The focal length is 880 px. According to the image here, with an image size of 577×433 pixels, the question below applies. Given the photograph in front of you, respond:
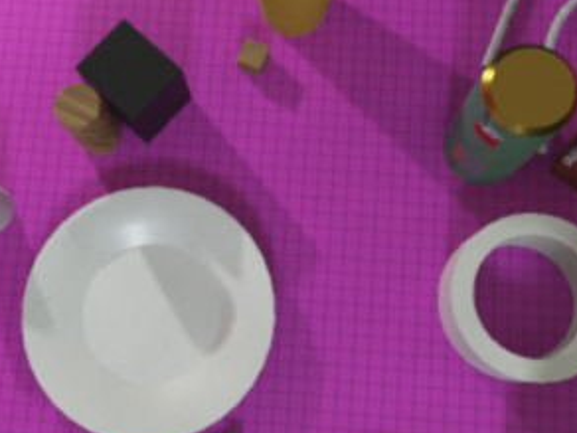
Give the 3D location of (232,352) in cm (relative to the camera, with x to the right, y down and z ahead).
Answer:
(-3.7, 8.8, 57.5)

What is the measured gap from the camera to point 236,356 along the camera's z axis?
0.573 m

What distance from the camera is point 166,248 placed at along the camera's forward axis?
0.594 m

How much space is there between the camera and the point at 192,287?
1.933ft

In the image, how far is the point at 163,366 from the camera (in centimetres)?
58.0

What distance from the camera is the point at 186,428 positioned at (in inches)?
21.99

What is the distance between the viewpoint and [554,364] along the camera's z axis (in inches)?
21.17

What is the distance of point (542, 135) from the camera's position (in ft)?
1.565

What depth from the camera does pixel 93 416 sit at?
56.2 cm

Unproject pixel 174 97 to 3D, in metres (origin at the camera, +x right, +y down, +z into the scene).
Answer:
(-0.076, -0.080, 0.585)

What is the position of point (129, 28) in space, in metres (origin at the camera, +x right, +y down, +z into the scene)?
(-0.103, -0.121, 0.560)

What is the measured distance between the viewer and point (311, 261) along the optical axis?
23.48 inches
